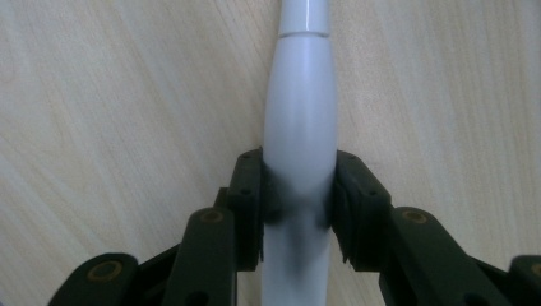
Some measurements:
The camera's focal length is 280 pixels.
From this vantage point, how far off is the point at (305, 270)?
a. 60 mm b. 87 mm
b. 87 mm
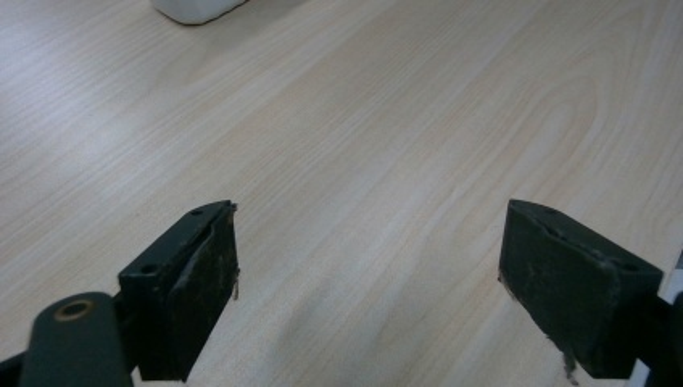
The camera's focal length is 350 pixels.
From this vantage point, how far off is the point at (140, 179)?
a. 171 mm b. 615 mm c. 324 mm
a. 171 mm
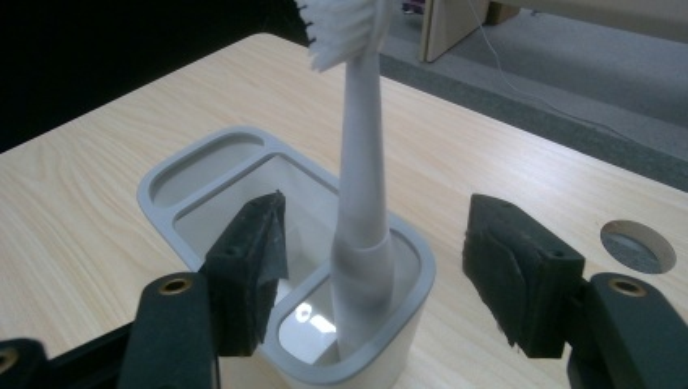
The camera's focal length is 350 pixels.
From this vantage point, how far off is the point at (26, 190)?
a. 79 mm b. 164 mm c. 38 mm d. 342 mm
d. 342 mm
